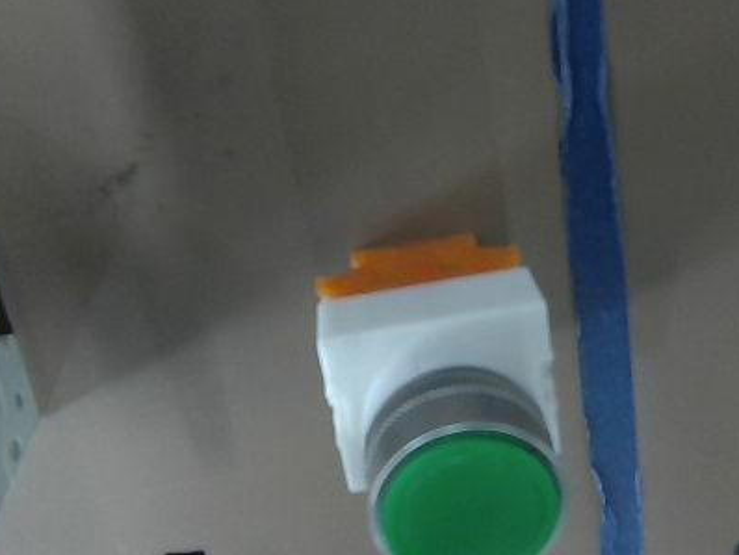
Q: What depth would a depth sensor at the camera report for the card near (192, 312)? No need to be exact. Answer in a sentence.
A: I don't see the card anywhere in the frame.
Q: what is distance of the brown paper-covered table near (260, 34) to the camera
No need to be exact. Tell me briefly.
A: Roughly 6 inches from the viewpoint.
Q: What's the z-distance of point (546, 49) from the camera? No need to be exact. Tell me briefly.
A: Around 6 inches.
